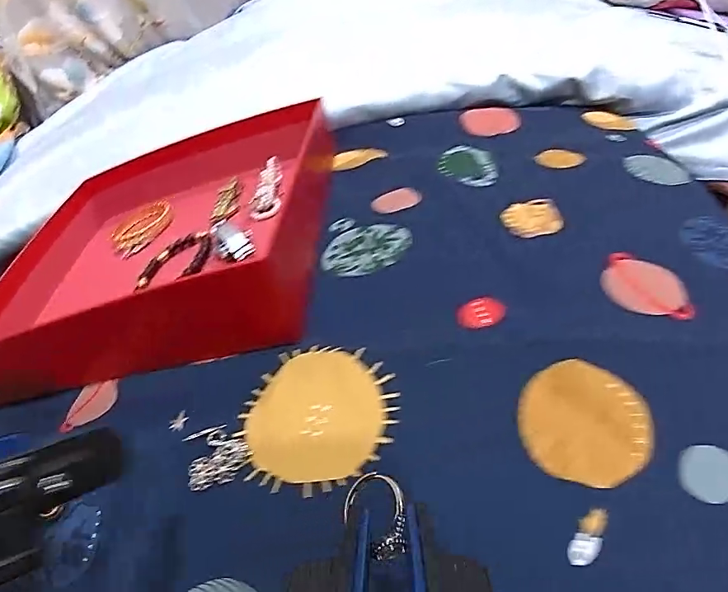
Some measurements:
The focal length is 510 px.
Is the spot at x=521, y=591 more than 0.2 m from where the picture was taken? No.
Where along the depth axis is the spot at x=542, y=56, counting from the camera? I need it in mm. The depth is 456 mm.
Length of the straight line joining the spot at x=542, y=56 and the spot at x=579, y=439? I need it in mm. Roughly 426 mm in a straight line.
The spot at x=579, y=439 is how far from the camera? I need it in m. I'd estimate 0.170 m.
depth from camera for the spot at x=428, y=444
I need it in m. Around 0.184 m.
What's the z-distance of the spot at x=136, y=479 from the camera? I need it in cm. 20.5 cm or so.
